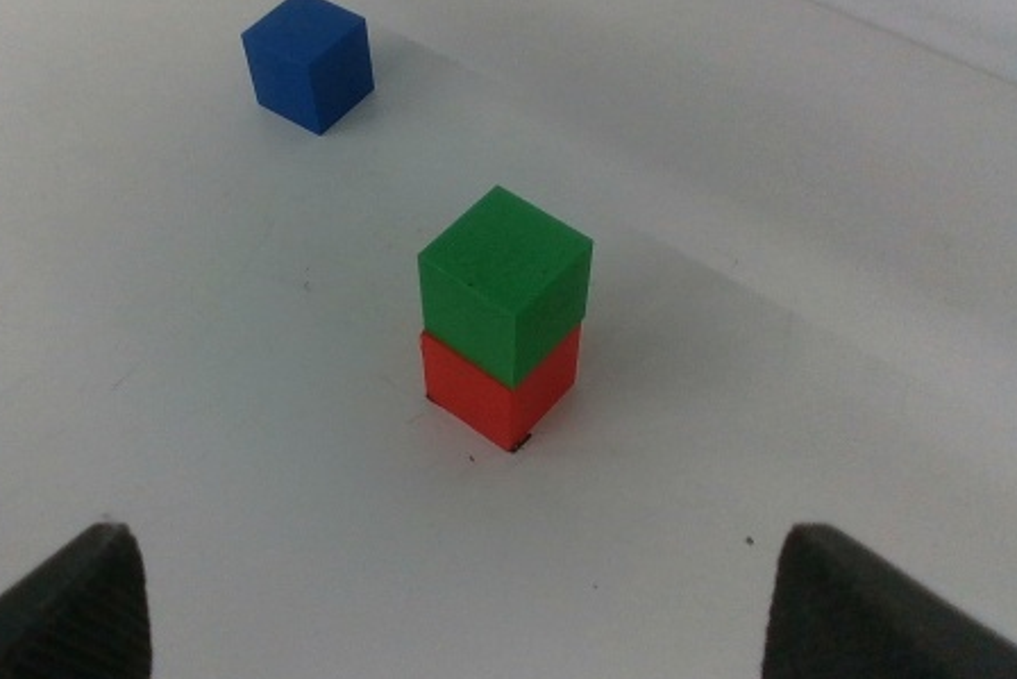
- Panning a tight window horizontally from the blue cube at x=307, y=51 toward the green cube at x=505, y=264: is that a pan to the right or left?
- right
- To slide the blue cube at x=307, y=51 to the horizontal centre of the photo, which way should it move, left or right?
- right
